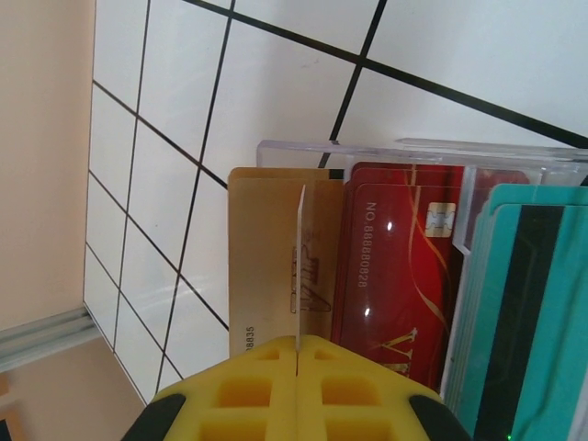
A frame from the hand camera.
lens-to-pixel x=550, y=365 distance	10.1 centimeters
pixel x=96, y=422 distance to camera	44.3 centimeters
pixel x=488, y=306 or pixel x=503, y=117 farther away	pixel x=503, y=117
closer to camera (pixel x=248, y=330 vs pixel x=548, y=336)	pixel x=548, y=336
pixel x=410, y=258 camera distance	10.9 centimeters
